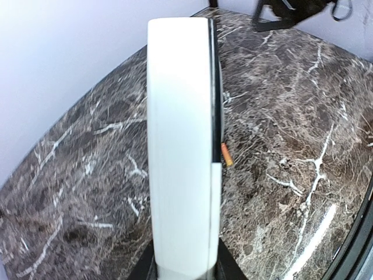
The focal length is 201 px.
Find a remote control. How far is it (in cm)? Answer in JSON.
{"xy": [178, 146], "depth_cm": 6.5}
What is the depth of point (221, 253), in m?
0.076
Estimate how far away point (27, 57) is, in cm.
38.7
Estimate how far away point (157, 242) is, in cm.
6.8
